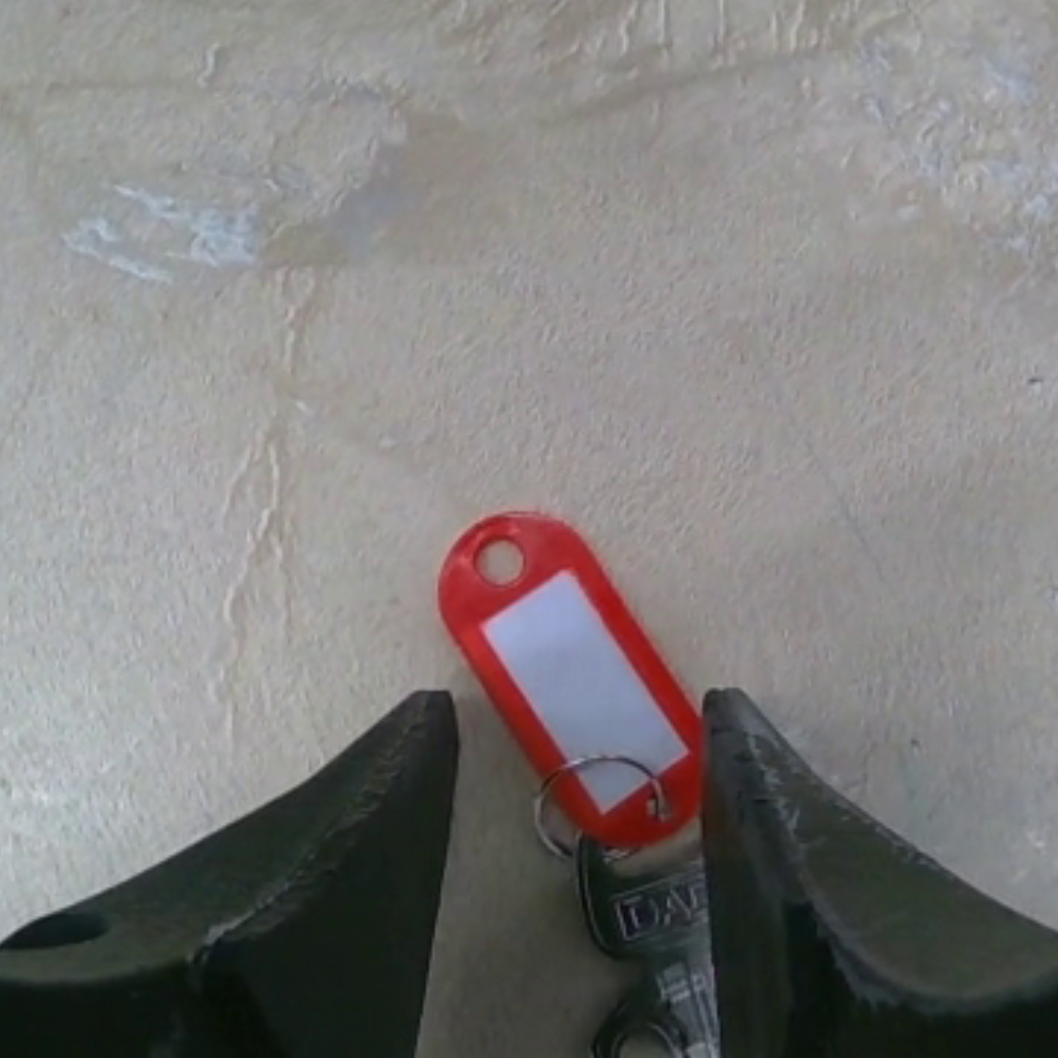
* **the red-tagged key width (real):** 0.02 m
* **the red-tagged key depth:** 0.15 m
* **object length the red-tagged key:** 0.05 m
